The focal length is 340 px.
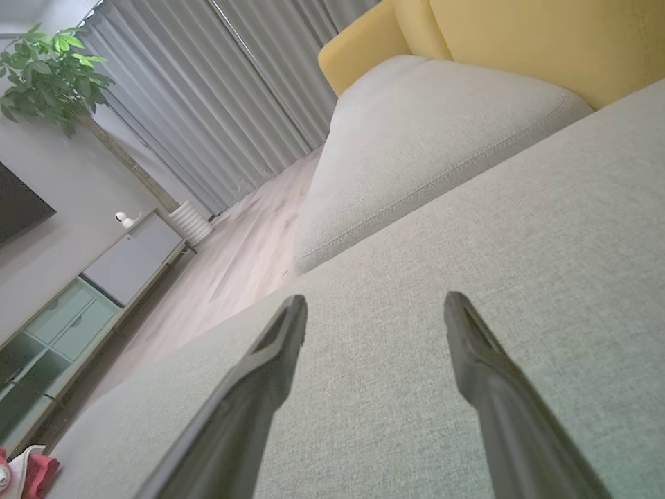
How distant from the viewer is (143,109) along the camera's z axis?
145.86 inches

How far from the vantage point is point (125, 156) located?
3201 millimetres

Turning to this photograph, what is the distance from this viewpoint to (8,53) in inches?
108.52

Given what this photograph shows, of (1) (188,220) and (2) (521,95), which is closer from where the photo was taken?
(2) (521,95)

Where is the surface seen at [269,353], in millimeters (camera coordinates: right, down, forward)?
(-15, 25, 83)

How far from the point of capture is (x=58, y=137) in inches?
118.45

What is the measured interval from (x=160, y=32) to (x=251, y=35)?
0.818m

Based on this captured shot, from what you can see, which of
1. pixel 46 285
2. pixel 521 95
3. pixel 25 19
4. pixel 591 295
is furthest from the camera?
pixel 25 19

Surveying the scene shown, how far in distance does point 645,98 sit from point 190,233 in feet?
11.321

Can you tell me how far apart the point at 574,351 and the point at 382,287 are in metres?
0.159

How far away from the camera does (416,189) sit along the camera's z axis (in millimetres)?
539

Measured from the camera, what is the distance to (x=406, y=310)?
0.245 m

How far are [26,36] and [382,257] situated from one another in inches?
146.63

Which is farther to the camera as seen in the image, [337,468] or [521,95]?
[521,95]

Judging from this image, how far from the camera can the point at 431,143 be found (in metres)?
0.576

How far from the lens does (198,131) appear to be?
376.5cm

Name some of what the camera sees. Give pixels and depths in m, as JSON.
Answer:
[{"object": "low cabinet", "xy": [66, 312], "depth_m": 2.026}, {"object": "potted plant", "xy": [51, 77], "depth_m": 2.739}]

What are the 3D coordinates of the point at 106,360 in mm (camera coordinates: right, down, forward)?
(-1443, 711, 2275)
